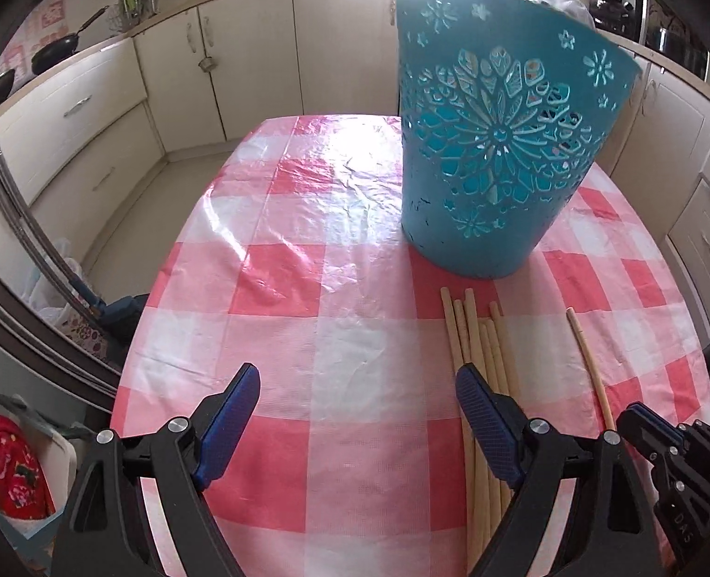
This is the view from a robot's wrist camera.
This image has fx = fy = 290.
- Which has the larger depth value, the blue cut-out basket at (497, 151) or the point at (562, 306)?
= point at (562, 306)
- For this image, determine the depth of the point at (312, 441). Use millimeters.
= 118
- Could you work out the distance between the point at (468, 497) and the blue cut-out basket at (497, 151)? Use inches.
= 6.0
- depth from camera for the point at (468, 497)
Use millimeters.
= 97
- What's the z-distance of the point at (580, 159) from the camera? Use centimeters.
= 8.9
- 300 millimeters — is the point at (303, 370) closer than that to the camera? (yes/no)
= Yes.
